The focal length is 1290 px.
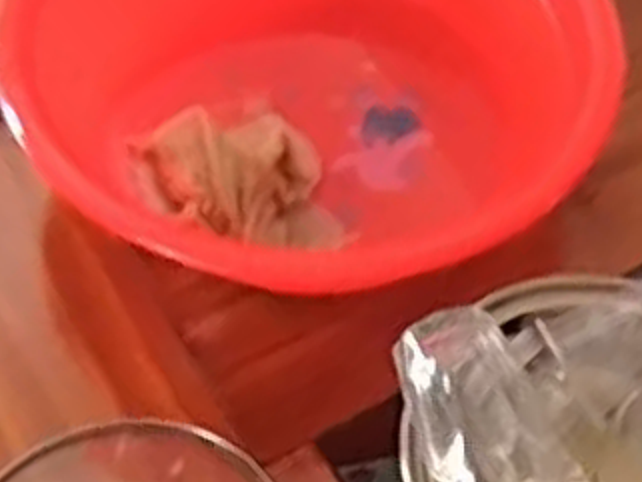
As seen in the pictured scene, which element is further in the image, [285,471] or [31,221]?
[31,221]

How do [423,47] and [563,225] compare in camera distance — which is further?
[423,47]

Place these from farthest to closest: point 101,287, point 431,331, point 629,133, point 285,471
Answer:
point 629,133
point 101,287
point 285,471
point 431,331

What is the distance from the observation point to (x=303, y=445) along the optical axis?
0.613 metres

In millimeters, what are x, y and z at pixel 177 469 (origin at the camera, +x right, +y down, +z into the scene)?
(-71, 113, 649)

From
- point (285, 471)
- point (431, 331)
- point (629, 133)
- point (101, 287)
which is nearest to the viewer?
point (431, 331)

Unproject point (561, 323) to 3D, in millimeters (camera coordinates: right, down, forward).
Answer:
(104, 36, 552)

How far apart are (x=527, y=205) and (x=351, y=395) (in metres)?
0.125

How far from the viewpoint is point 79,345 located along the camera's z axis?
65.4 centimetres

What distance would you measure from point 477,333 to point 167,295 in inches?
7.97

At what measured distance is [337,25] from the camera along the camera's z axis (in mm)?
784

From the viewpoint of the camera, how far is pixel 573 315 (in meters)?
0.551

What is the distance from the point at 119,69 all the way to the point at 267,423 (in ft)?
0.762

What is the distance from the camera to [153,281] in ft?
2.176

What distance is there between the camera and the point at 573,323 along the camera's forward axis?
1.800 ft

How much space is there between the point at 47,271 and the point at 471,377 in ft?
0.847

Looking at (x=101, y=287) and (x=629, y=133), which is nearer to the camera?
(x=101, y=287)

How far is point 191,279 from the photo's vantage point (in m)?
0.661

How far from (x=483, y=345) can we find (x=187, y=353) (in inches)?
7.38

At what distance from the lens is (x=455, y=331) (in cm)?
50.8

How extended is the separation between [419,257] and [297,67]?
0.241 m

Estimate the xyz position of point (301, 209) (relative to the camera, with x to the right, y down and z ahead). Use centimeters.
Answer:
(-1.0, -1.7, 67.6)

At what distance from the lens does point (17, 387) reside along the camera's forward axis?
64.5cm
